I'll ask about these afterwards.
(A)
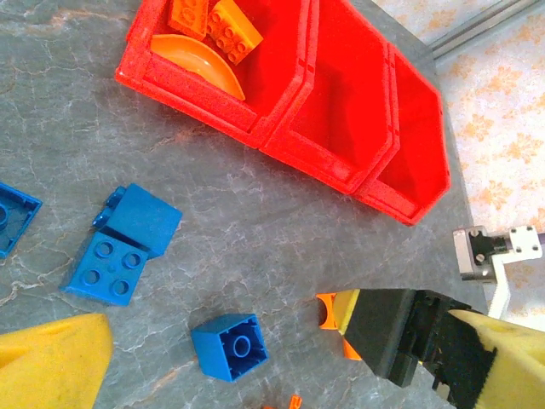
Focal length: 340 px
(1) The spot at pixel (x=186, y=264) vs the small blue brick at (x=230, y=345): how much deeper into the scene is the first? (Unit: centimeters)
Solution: around 3.4 cm
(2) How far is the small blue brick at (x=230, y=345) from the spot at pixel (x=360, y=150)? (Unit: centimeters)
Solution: around 22.9 cm
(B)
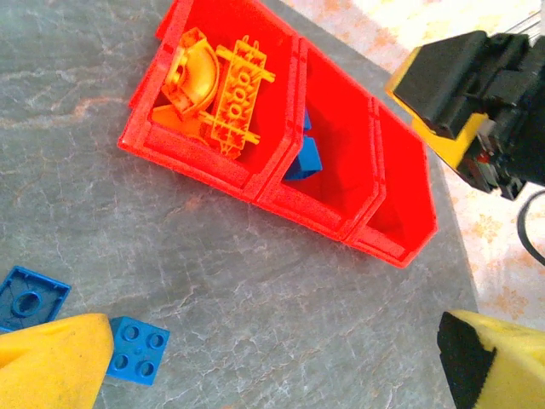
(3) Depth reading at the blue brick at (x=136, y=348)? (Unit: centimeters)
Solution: around 19.5 cm
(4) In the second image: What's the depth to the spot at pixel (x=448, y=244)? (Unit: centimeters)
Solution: around 59.9 cm
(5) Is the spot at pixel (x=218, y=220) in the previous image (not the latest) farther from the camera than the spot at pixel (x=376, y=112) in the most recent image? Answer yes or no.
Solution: no
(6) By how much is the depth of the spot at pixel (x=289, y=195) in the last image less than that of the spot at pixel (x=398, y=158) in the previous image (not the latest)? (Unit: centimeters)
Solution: 12.8 cm
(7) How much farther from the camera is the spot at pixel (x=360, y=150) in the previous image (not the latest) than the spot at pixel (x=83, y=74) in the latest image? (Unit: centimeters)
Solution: 7.7 cm
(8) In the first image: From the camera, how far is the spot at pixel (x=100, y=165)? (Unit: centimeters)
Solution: around 22.7 cm
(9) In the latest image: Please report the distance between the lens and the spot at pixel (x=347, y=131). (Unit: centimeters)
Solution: around 41.3 cm
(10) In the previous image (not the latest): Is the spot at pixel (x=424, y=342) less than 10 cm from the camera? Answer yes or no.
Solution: no
